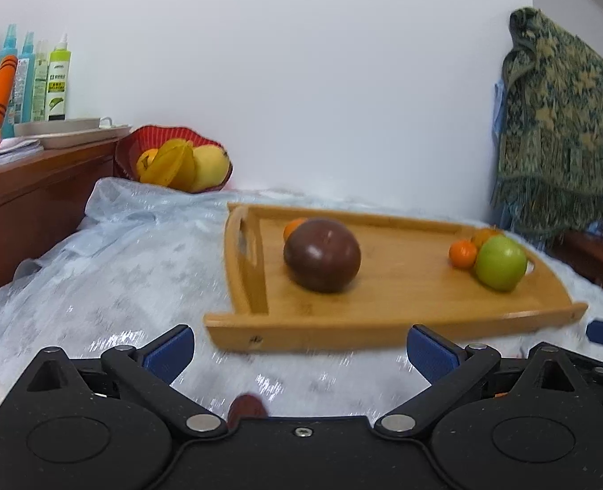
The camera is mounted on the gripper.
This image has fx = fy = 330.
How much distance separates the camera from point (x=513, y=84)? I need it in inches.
27.0 inches
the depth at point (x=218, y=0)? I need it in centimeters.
57.3 centimeters
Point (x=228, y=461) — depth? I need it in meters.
0.049 meters
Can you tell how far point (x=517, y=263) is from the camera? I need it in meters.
0.291 meters
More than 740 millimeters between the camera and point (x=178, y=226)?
no
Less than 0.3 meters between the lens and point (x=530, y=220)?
no
